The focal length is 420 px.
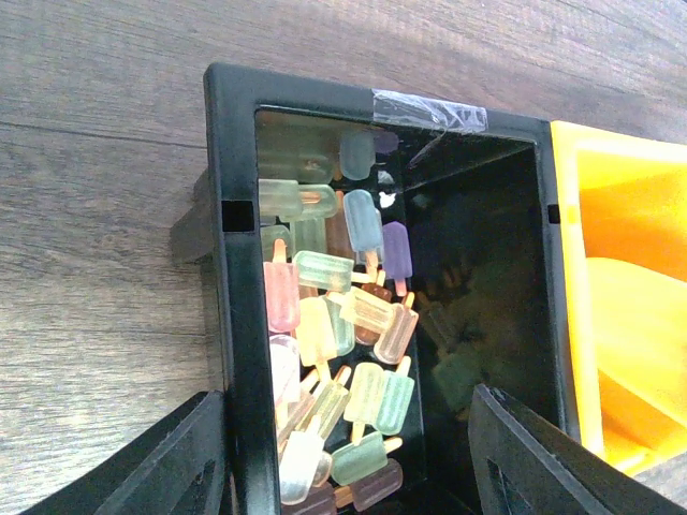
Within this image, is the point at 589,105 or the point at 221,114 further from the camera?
the point at 589,105

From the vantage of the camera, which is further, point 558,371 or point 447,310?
point 447,310

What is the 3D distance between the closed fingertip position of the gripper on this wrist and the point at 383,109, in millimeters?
78

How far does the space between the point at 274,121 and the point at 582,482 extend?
3.71 inches

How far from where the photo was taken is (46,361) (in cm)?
13.7

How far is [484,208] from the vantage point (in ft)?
0.55

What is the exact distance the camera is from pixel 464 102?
0.24 metres

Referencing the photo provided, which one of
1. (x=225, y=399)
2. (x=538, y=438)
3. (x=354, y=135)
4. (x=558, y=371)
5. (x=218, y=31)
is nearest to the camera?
(x=538, y=438)

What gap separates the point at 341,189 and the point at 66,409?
0.13 m

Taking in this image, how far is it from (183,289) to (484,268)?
0.12 metres

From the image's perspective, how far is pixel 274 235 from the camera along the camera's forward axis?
0.17 m

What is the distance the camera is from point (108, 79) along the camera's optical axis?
0.15 m

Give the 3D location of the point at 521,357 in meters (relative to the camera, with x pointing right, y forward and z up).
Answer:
(0.065, 0.158, -0.037)

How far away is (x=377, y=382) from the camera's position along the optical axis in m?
0.19

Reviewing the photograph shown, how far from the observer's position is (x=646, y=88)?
1.138 ft

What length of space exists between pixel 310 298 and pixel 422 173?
0.233ft

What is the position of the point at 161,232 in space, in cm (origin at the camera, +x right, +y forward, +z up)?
(-7.0, 15.7, 1.1)

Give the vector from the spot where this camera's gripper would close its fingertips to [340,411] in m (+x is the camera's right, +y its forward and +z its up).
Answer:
(-0.004, 0.086, -0.030)

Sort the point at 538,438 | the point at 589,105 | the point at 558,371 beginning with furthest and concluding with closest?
the point at 589,105 → the point at 558,371 → the point at 538,438

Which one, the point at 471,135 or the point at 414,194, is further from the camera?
the point at 414,194

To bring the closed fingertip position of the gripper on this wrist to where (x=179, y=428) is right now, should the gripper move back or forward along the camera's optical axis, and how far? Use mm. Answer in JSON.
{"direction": "back", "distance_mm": 23}

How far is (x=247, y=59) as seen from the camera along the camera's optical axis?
17.8 centimetres

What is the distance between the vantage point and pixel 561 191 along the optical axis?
0.493ft

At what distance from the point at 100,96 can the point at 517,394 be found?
0.19 metres

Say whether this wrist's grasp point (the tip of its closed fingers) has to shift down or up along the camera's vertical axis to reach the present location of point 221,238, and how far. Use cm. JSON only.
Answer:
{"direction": "up", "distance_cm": 4.0}

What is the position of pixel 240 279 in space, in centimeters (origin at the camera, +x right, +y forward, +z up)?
(-2.3, 9.2, -0.4)

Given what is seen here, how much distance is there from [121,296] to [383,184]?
0.385ft
